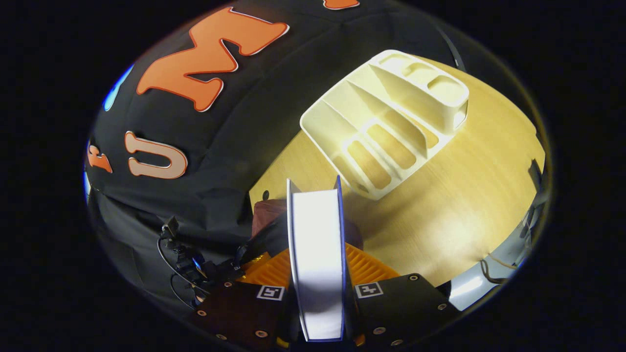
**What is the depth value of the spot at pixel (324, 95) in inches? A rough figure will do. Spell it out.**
Twelve inches

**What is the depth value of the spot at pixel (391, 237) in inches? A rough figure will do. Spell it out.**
Twelve inches

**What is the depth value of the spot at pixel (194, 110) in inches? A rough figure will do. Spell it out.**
Twelve inches

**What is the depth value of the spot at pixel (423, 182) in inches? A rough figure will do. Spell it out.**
Eleven inches

